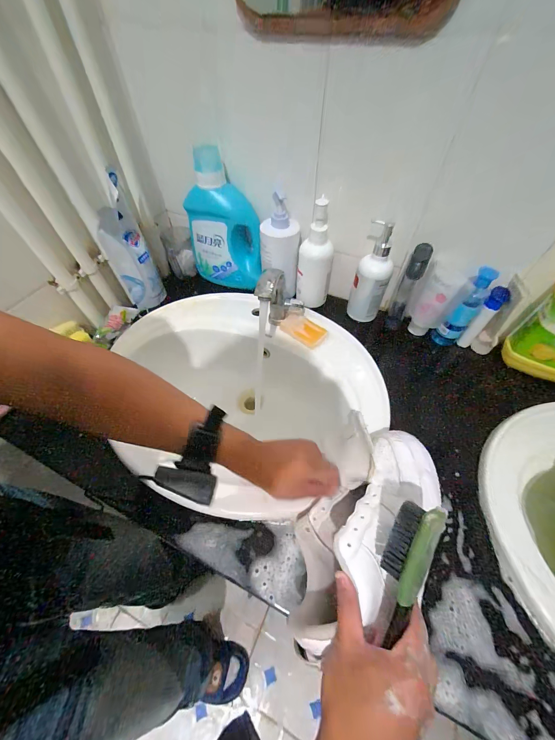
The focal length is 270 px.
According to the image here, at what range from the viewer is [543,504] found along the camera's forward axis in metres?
0.453

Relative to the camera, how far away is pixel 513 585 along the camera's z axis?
0.340 m

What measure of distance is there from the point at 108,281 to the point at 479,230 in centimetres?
73.2

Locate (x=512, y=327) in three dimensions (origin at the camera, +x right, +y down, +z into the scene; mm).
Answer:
(427, -78, 494)

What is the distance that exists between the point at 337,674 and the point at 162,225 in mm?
789

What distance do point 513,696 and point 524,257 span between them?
0.573 m

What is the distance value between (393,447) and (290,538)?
0.187 meters

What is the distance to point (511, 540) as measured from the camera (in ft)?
1.209

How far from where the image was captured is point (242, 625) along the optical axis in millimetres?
864

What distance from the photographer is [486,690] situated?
293mm

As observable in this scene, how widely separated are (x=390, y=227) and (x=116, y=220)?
0.504 metres

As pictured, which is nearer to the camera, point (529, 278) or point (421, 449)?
point (421, 449)

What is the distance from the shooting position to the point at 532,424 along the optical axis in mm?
437

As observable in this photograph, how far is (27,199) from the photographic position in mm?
450

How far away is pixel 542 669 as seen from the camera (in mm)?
298

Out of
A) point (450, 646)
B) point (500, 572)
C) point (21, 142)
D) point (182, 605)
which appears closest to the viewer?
point (450, 646)

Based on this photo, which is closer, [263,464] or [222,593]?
[263,464]

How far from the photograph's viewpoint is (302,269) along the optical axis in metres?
0.574

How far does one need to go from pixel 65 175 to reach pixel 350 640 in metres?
0.795

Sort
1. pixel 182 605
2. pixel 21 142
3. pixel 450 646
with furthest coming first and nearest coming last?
pixel 182 605, pixel 21 142, pixel 450 646

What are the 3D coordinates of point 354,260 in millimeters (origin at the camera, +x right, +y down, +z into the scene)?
(161, -229, 566)

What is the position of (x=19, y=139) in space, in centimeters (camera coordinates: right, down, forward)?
(-40.5, -36.1, 42.6)

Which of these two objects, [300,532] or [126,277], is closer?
[300,532]
